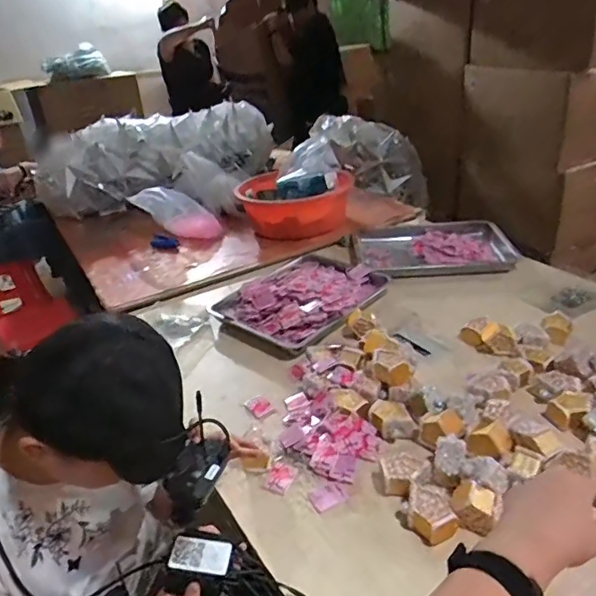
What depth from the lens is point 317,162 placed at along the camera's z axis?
1.916 m

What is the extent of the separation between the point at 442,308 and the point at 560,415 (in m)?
0.512

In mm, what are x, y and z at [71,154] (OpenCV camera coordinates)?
(-933, -593, 2124)

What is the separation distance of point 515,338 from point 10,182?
2.465 m

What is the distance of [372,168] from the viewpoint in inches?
96.78

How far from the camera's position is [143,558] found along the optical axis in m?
0.942

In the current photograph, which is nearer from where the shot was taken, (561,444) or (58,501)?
(58,501)

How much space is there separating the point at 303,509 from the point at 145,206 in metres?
1.358

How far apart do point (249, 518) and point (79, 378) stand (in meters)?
0.408

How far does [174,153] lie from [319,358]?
1465mm

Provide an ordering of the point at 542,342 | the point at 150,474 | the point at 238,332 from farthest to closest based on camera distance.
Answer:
the point at 238,332 > the point at 542,342 > the point at 150,474

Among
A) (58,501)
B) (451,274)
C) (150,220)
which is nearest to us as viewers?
(58,501)

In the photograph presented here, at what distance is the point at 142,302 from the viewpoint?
1501 mm

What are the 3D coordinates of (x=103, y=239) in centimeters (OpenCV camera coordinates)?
(-87.2, -26.4, 231.5)

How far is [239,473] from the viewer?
927mm

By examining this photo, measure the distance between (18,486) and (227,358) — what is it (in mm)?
617

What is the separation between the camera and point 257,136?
2.452 m

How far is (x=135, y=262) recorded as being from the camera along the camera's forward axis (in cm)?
179.1

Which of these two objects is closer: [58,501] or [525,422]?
[58,501]

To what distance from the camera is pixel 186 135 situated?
2.260 meters

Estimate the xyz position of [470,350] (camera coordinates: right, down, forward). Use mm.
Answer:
(413, 125, 1232)

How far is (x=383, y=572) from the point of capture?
30.34 inches

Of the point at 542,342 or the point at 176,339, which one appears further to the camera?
the point at 176,339
